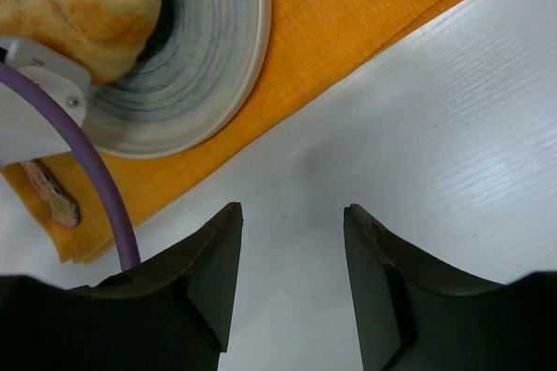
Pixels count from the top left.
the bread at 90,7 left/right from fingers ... left: 97 mm
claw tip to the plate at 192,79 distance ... 123 mm
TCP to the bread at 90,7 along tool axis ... 88 mm
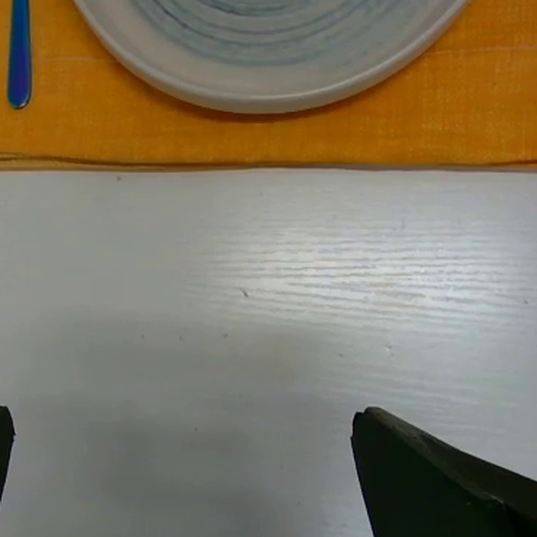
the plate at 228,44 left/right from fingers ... right: 20 mm
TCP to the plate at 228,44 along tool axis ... 163 mm
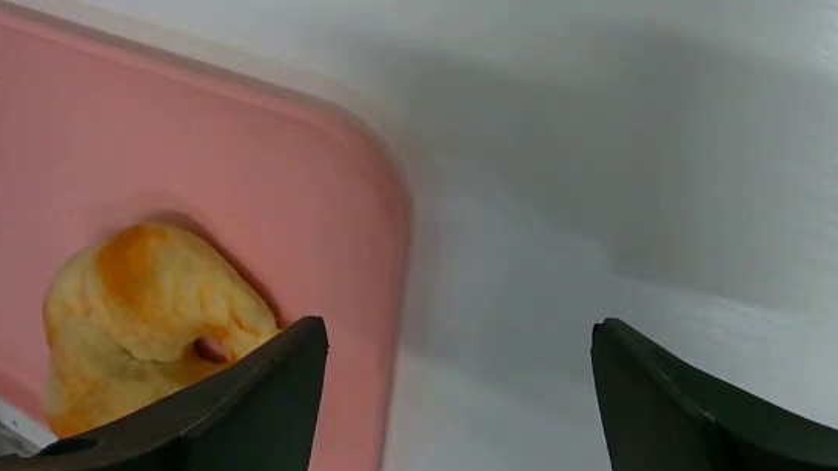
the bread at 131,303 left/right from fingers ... left: 114 mm
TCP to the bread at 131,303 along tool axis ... 41 mm
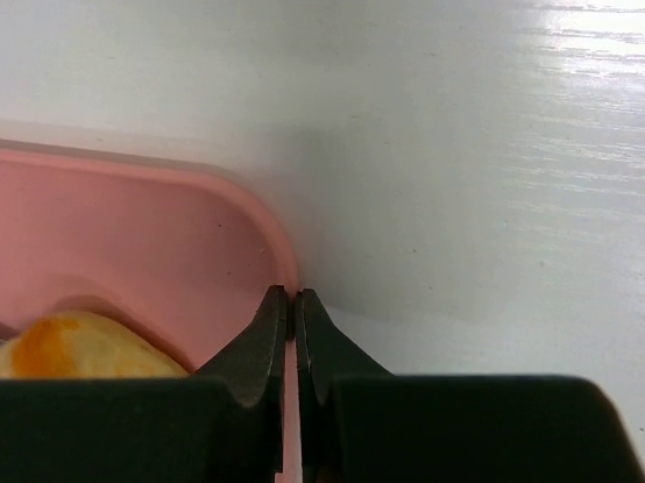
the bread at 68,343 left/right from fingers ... left: 77 mm
